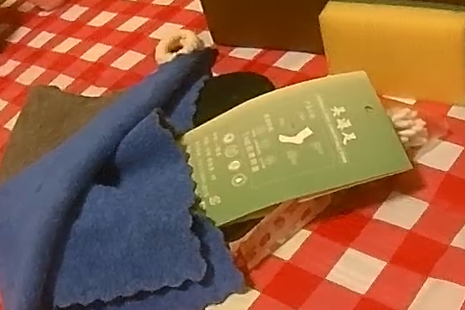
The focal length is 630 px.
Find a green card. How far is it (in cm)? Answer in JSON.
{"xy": [296, 147], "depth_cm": 39.4}
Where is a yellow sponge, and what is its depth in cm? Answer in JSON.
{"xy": [397, 47], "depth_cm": 43.4}
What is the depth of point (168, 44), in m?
0.55
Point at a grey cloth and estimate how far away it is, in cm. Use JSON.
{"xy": [47, 126], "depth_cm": 47.3}
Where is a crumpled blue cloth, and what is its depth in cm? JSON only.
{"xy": [114, 228], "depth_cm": 37.8}
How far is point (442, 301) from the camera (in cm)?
34.7
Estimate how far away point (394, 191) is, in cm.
40.8
